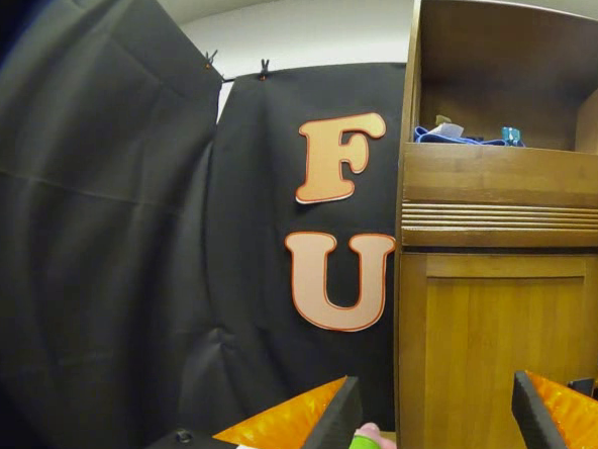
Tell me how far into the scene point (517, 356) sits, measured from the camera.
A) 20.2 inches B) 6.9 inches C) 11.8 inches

C

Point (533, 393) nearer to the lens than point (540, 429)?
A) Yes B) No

B

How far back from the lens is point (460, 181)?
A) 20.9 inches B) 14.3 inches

B

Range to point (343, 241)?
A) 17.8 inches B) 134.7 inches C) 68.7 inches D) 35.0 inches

D

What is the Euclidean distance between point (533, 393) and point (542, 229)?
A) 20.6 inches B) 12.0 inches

B

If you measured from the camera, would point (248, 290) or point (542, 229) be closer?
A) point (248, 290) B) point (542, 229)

B

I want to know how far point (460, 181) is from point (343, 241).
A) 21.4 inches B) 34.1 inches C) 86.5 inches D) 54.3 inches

A

